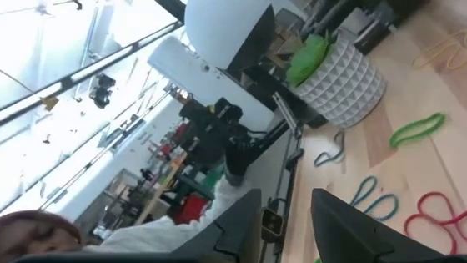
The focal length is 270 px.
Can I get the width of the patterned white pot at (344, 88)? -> 12.2 cm
